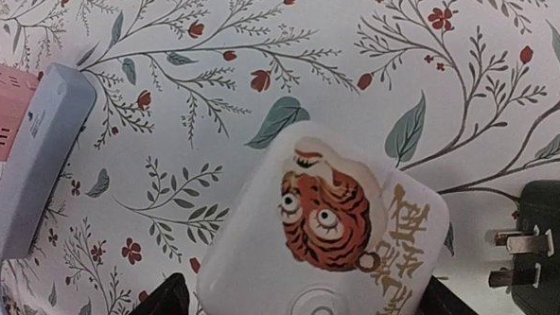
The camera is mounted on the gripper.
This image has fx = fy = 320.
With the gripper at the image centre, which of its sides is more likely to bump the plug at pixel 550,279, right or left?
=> Right
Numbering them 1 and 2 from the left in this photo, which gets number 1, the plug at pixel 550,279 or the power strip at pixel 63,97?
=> The power strip
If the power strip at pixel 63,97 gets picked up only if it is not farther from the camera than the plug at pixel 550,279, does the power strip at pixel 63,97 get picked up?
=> No
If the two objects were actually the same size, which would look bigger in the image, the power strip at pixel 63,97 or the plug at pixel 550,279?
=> The plug
